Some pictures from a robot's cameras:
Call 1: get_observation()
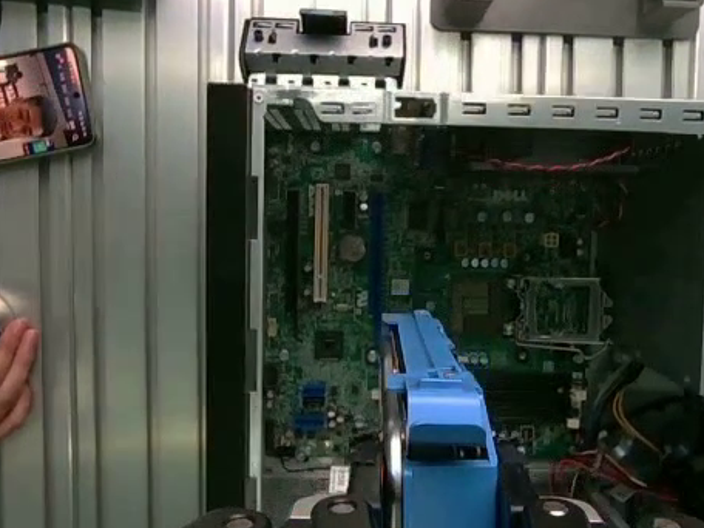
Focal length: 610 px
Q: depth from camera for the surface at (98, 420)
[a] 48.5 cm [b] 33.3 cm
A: [a] 48.5 cm
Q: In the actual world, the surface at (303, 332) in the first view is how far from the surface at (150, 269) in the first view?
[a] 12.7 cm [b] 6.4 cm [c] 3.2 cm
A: [a] 12.7 cm
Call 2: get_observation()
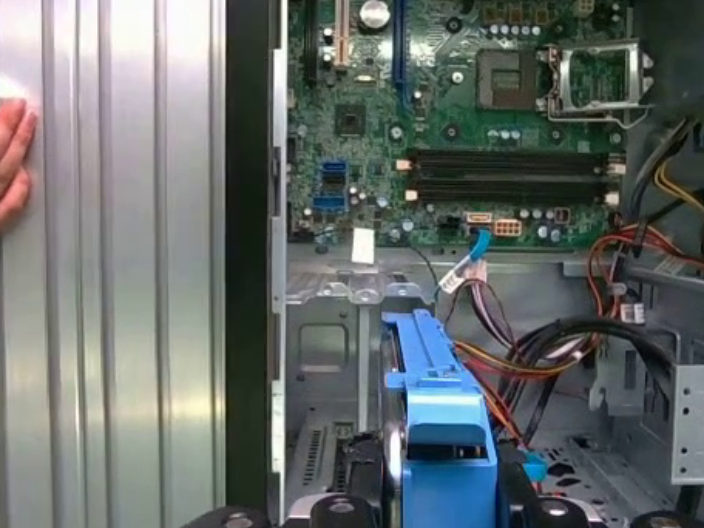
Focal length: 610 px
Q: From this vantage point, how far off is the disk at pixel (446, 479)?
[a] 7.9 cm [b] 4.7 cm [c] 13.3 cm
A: [c] 13.3 cm
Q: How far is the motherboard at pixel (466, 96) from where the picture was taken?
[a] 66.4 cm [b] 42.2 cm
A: [b] 42.2 cm
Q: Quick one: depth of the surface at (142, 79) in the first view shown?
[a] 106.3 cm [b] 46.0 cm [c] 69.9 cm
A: [b] 46.0 cm
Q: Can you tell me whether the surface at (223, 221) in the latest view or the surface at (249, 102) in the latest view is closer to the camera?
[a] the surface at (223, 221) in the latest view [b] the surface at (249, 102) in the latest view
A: [b] the surface at (249, 102) in the latest view
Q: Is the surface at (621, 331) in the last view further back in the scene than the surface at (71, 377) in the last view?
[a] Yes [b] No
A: [b] No
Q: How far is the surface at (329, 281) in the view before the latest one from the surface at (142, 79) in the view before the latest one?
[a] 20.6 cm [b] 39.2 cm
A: [a] 20.6 cm
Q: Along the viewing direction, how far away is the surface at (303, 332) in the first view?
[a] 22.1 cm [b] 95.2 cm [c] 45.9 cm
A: [c] 45.9 cm
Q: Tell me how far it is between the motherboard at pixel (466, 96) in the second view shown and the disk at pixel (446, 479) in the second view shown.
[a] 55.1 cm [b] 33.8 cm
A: [b] 33.8 cm
